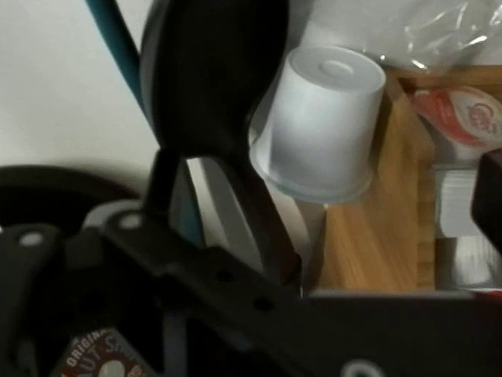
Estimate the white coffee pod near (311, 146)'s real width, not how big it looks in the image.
It measures about 0.038 meters.
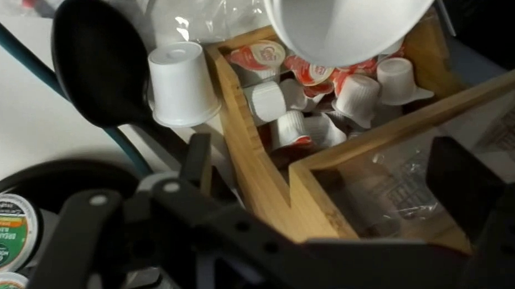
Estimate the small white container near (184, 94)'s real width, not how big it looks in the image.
It measures about 0.039 meters.
